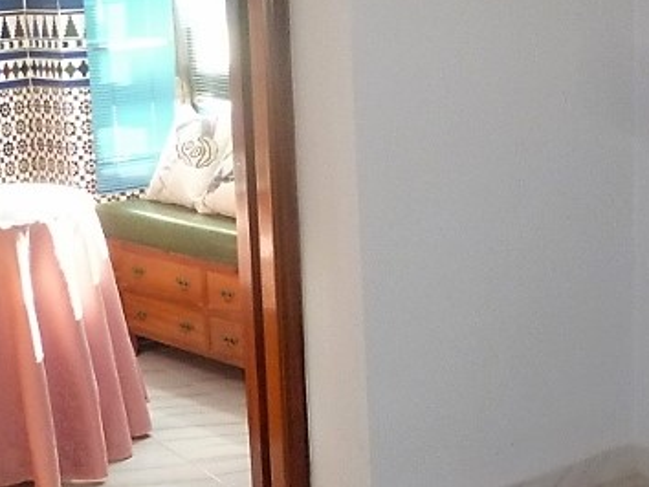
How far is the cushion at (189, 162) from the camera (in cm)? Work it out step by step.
Opposite edges: (224, 100), (181, 207)
True span ≈ 43.4 cm
Span in the image = √((224 - 181)² + (207 - 100)²) = 115 px
Focal length ≈ 1300 px
Depth = focal length × true span / span in the image = 1300 × 43.4 / 115 = 490.6 cm
